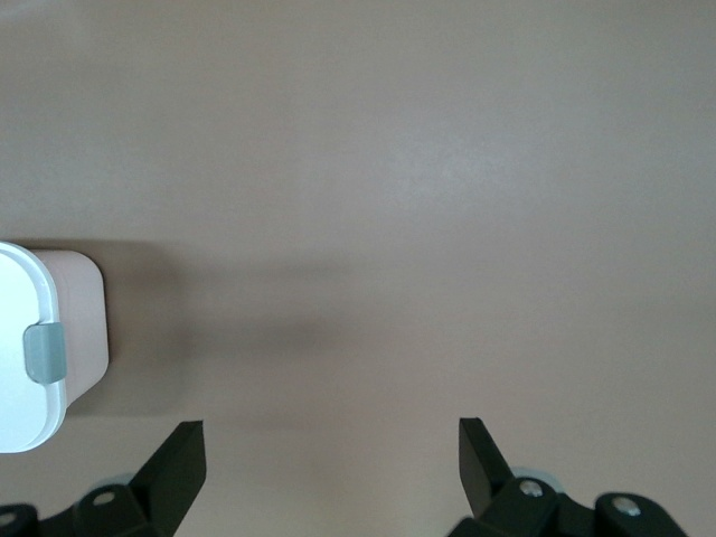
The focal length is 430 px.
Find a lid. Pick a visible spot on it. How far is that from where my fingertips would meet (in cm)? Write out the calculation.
Where the fingertips would meet: pixel (332, 427), depth: about 16.4 cm
Lid: pixel (34, 363), depth: about 46.0 cm
Ahead = object depth - fingertip depth = 46.0 - 16.4 = 29.6 cm
Right of the fingertips: about -34.0 cm
Down from the fingertips: about 4.0 cm
Distance = sqrt(ahead^2 + right^2 + down^2) = sqrt(29.6^2 + (-34.0)^2 + 4.0^2) = 45.3 cm
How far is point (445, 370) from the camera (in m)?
0.607
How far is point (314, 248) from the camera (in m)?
0.586
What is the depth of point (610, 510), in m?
0.094
